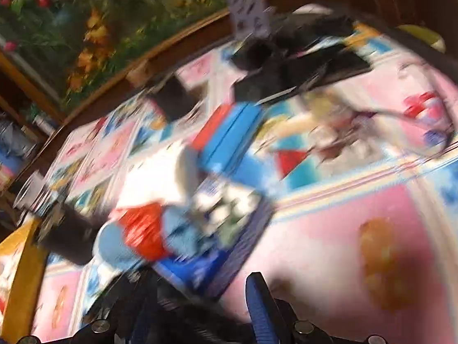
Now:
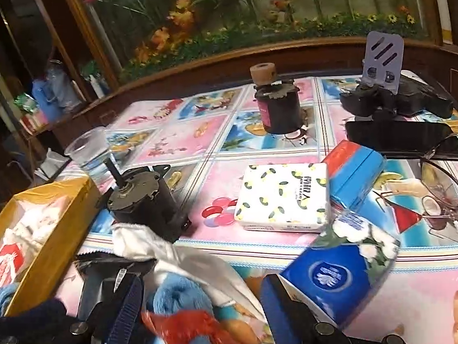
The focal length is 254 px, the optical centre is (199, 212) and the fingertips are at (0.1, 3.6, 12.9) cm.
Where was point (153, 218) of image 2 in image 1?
[69, 241]
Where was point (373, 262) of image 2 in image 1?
[224, 224]
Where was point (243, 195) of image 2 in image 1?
[129, 196]
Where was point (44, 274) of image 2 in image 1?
[19, 311]
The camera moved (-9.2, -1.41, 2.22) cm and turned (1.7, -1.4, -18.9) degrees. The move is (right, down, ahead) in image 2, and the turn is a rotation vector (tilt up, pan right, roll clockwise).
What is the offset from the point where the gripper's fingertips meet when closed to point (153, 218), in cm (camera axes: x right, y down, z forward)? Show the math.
Same point in image 1: (69, 241)
Lens distortion: too large to triangulate
Estimated depth ≈ 21.5 cm
Right of the camera = (x - centre x) · depth / focal length = (153 - 199) · 21.5 / 254 = -3.9 cm
Down from the camera = (y - centre y) · depth / focal length = (218 - 212) · 21.5 / 254 = 0.5 cm
From the fingertips = (right, down, depth) - fingertips = (-3.9, 0.5, 21.5) - (0.1, 3.6, 12.9) = (-4.0, -3.1, 8.6) cm
Is that point where the fingertips would close? no
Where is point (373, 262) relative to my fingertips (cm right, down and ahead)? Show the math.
Same point in image 1: (224, 224)
Lens distortion: too large to triangulate
Estimated depth ≈ 12.6 cm
Right of the camera ≈ 10.6 cm
Down from the camera ≈ 3.1 cm
From the fingertips = (right, down, depth) - fingertips = (10.6, 3.1, 12.6) - (0.1, 3.6, 12.9) = (10.5, -0.5, -0.3) cm
Is that point where the fingertips would close? no
